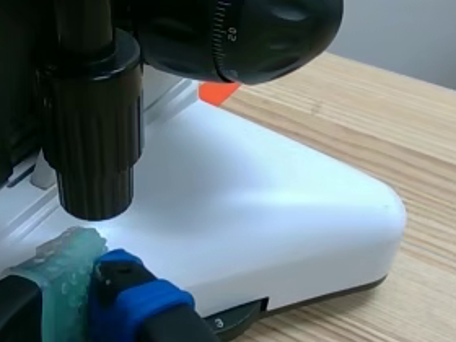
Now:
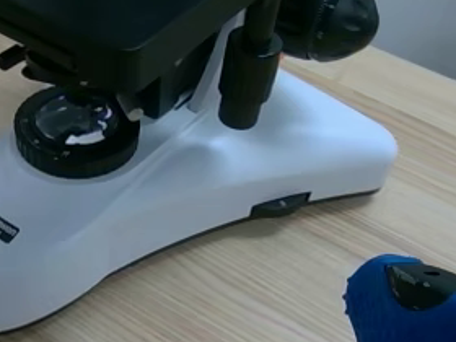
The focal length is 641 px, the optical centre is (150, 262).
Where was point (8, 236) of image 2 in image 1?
out of view
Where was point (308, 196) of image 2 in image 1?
[265, 304]
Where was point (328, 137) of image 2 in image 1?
[286, 207]
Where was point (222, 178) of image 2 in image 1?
hidden
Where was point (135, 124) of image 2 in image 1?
out of view
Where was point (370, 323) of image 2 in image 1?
on the gripper
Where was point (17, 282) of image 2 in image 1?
out of view
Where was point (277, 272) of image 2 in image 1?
out of view
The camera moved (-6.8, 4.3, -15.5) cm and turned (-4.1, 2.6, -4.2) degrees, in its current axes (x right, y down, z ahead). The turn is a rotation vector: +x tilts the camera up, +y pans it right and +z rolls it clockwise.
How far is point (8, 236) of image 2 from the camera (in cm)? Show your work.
Same point in image 1: out of view, so can't triangulate
Depth by eye ≈ 31.8 cm
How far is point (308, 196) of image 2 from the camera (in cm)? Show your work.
Same point in image 1: (265, 304)
Lens distortion: small
Without the rotation = (265, 304) rotated by (4.1, -2.6, 4.2) degrees = (233, 265)
Shift in x = 233 - 308 = -75 px
Pixels from centre = 233 - 150 = 83 px
Depth = (focal length × move right - pixels from centre × move ahead) / shift = (641 × (-6.8) - 83 × (-15.5)) / (-75) = (-4358.8 - (-1286.5)) / (-75) = -3072.3 / (-75) = 41.0 cm
